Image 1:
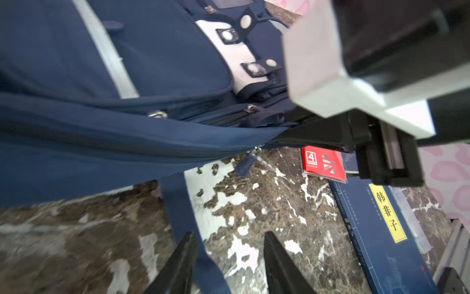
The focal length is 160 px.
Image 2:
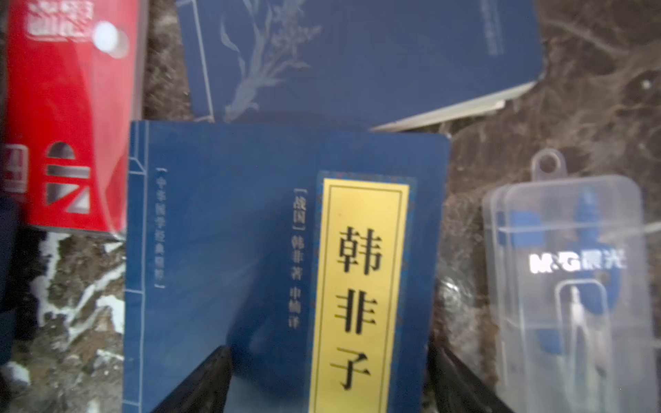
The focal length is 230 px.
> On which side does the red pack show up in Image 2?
left
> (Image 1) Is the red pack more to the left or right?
right
